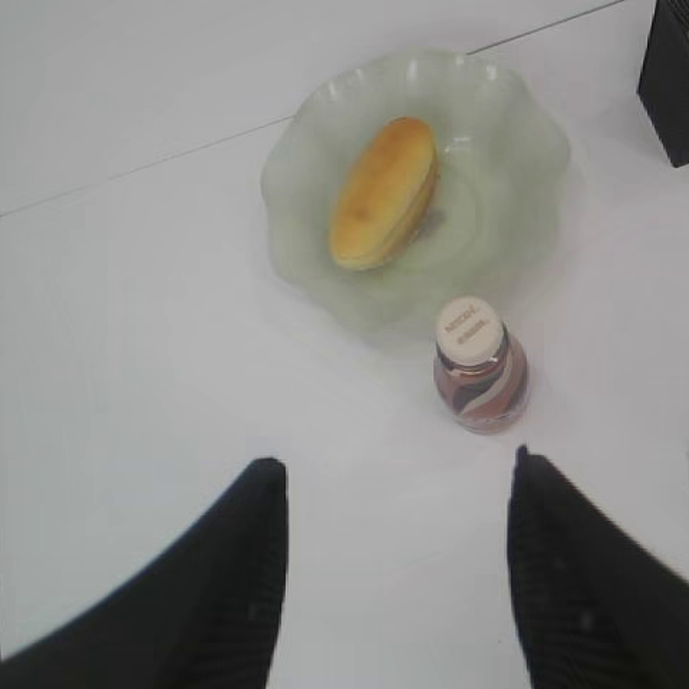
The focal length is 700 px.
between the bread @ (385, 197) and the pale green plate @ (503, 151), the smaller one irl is the bread.
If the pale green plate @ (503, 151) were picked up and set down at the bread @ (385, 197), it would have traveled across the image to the left.
